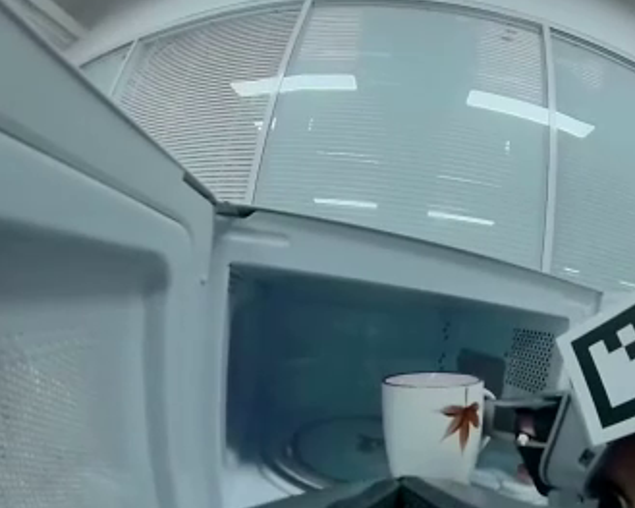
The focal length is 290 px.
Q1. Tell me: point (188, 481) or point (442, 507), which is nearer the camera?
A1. point (442, 507)

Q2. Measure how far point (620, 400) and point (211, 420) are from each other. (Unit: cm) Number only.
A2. 22.4

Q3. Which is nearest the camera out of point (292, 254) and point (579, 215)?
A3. point (292, 254)

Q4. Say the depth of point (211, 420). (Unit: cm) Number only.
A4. 15.9

